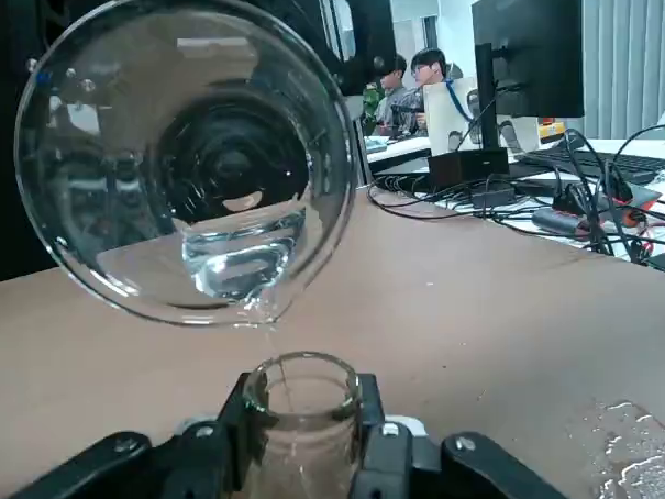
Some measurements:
Query: the depth at point (488, 85)? Answer in cm. Just the number.
Result: 108.3
Query: the depth at point (81, 445)? Answer in cm. Just the number.
Result: 39.6
Query: the depth at the liquid at pixel (242, 256)? Answer in cm. Just the number.
Result: 20.4
Query: the depth at the conical flask at pixel (303, 466)? Answer in cm. Just the number.
Result: 12.5
Query: the depth at point (641, 148)? Answer in cm. Just the number.
Result: 105.6
Query: the depth at point (251, 165)? Answer in cm. Just the number.
Result: 20.7
